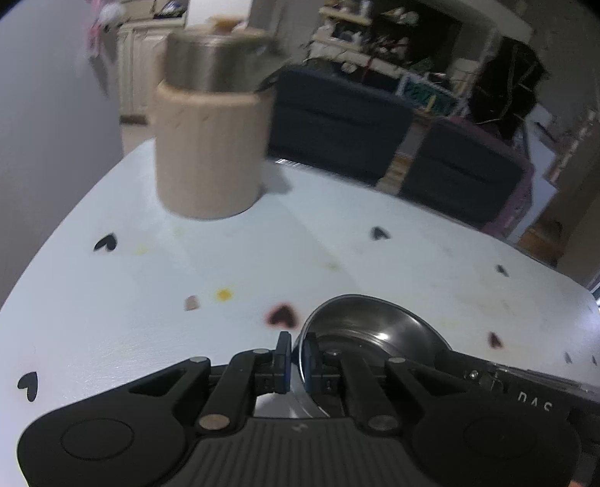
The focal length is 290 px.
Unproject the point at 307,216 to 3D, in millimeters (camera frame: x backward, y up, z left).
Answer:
(-393, 36, -11)

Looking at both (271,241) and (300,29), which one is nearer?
(271,241)

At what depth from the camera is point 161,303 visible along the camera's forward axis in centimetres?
25.4

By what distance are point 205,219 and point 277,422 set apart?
312 mm

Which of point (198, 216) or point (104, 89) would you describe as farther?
point (104, 89)

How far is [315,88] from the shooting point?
2.275 feet

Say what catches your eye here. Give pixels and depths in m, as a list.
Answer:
- small steel bowl (369, 330): 0.208 m
- white table (146, 299): 0.252 m

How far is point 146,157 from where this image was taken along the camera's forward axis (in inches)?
16.33

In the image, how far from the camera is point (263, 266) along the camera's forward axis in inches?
12.41

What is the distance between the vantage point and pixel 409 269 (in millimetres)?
369

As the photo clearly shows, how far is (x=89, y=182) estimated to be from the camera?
0.771 m

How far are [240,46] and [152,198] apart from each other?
9.06 inches

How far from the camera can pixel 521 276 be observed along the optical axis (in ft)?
1.461

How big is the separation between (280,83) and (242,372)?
77.8cm

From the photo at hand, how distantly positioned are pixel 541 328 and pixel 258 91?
0.567 meters

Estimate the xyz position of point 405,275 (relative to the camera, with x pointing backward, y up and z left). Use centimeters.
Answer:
(-36.0, -4.0, -13.9)

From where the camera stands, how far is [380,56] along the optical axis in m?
1.543

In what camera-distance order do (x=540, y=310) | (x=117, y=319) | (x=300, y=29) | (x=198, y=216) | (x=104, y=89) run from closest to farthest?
(x=117, y=319) → (x=198, y=216) → (x=540, y=310) → (x=104, y=89) → (x=300, y=29)
